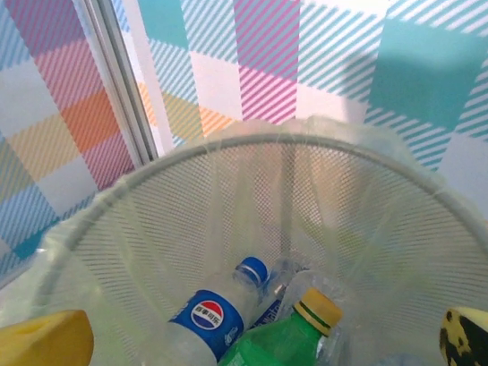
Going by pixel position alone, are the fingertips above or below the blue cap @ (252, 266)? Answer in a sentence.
In the camera image, the fingertips are below the blue cap @ (252, 266).
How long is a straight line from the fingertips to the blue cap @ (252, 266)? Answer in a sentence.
The separation between the fingertips and the blue cap @ (252, 266) measures 276 millimeters.
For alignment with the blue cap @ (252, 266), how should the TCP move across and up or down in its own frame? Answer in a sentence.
The alignment correction needed for the blue cap @ (252, 266) in gripper coordinates is 10 millimeters left and 155 millimeters down.
